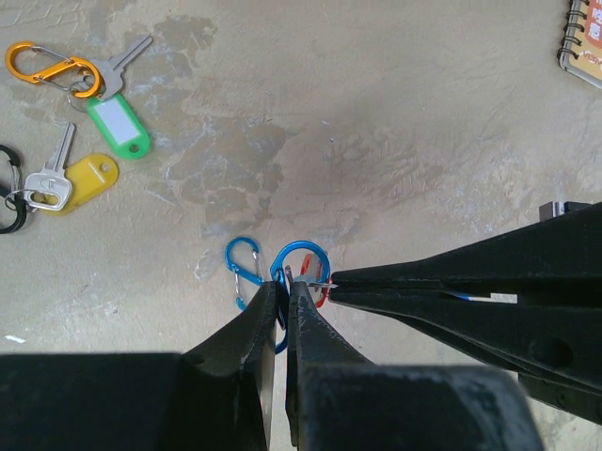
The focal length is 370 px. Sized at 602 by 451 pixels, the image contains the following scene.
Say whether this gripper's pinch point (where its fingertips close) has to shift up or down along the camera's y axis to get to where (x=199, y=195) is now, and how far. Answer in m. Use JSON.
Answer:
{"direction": "up", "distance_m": 0.046}

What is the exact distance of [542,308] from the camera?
96mm

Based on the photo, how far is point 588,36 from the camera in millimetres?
317

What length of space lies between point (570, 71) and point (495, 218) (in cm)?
15.6

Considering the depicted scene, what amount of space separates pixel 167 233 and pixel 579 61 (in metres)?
0.368

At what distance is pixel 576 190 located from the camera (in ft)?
1.068

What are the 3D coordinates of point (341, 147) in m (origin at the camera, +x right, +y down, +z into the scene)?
(0.026, -0.059, 0.265)

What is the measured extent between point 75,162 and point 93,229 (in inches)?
1.65

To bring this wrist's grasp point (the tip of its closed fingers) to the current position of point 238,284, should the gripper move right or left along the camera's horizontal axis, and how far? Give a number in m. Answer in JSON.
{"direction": "left", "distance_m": 0.036}

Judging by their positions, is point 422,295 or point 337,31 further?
point 337,31

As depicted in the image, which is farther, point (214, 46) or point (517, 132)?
point (517, 132)

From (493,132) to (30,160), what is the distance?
13.06 inches

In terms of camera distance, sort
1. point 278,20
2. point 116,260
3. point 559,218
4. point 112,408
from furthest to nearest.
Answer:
1. point 278,20
2. point 116,260
3. point 559,218
4. point 112,408

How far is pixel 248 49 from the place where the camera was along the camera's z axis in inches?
9.75

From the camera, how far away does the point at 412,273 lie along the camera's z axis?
0.408ft

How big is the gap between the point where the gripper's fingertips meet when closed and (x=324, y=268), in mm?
18

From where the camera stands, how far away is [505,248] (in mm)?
106

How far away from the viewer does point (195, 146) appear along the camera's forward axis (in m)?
0.237

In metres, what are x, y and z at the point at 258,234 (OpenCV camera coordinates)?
(-0.032, 0.004, 0.247)

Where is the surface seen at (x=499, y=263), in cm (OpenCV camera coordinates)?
(5.7, 1.0, 10.7)

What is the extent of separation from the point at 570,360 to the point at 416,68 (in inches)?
9.85

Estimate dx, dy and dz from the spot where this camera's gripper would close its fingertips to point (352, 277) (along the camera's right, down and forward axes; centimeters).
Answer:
(2.6, -0.6, -0.8)

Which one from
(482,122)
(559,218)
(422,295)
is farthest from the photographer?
(482,122)

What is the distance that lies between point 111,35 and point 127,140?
0.069m

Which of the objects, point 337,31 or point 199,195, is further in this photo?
point 337,31

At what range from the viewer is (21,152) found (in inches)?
8.27

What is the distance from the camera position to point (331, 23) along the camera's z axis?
264 mm
